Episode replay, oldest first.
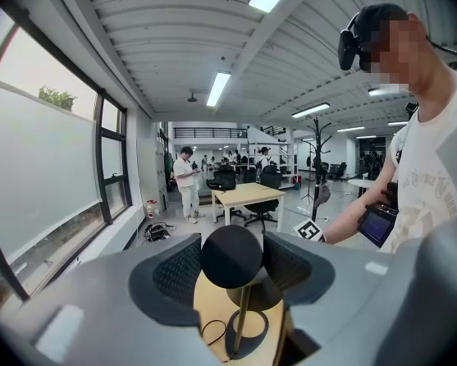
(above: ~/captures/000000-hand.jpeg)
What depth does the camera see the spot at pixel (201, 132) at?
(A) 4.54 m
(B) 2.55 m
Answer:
(A) 4.54 m
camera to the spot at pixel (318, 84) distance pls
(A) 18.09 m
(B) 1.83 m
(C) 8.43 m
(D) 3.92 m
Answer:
(B) 1.83 m
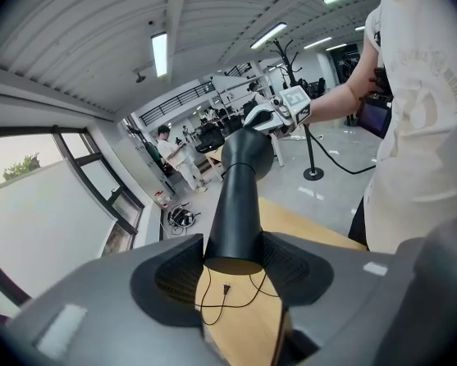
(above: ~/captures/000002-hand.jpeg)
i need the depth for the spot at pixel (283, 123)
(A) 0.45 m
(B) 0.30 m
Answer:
(B) 0.30 m
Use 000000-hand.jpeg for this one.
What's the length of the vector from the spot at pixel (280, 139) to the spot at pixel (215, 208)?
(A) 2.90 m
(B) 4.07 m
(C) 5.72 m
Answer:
(B) 4.07 m
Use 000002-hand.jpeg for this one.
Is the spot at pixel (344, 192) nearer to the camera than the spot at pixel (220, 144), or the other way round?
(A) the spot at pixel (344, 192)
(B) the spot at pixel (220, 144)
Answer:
(A) the spot at pixel (344, 192)
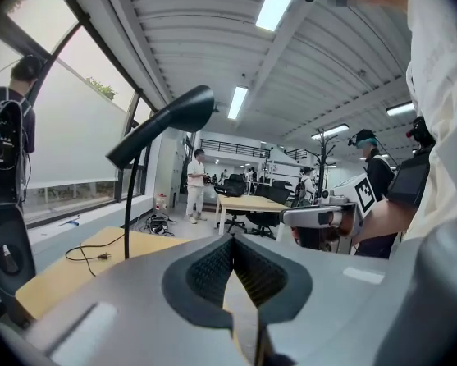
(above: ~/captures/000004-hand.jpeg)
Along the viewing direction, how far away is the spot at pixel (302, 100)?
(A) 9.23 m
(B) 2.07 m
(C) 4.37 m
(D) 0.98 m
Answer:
(B) 2.07 m
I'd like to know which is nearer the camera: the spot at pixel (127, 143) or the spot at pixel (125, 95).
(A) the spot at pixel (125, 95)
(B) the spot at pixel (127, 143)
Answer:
(B) the spot at pixel (127, 143)
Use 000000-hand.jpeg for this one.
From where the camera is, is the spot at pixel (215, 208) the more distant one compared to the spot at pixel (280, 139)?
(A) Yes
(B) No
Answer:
(B) No
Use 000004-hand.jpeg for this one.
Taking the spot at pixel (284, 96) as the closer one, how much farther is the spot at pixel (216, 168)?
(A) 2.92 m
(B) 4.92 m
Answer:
(A) 2.92 m
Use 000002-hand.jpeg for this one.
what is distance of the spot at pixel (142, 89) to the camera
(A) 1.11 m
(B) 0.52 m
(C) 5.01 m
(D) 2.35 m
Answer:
(D) 2.35 m
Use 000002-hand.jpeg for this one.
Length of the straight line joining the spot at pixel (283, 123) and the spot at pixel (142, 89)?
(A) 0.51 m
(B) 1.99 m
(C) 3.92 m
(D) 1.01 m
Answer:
(C) 3.92 m
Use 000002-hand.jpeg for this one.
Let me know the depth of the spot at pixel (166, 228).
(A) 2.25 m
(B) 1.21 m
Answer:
(A) 2.25 m
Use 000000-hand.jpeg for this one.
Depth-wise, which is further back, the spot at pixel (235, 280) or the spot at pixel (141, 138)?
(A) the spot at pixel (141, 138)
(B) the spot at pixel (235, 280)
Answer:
(A) the spot at pixel (141, 138)
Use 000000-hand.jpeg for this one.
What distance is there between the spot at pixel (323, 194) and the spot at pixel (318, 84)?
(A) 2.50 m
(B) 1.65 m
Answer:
(A) 2.50 m
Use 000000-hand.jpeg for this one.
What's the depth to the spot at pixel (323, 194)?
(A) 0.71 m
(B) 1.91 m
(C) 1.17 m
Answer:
(C) 1.17 m
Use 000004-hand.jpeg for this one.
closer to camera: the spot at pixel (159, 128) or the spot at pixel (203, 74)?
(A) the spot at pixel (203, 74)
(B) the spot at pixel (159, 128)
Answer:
(B) the spot at pixel (159, 128)
